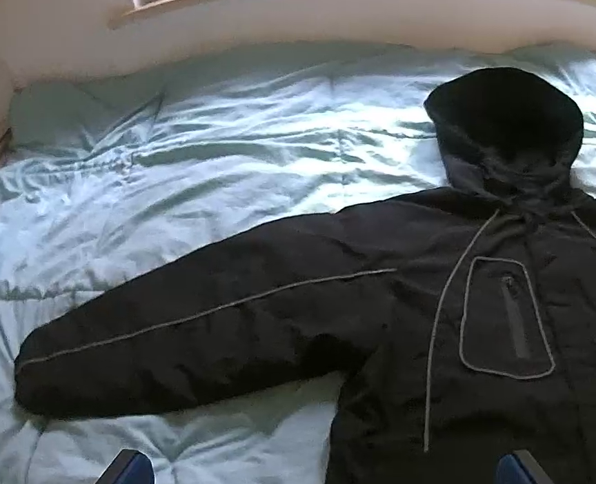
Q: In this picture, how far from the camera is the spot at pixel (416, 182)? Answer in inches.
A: 23.1 in.
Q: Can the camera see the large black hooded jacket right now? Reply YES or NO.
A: YES
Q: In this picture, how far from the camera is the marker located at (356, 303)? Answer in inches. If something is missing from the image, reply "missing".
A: missing
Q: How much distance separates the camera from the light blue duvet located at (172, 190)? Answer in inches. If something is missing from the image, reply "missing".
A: The camera is 24.6 in from the light blue duvet located at (172, 190).
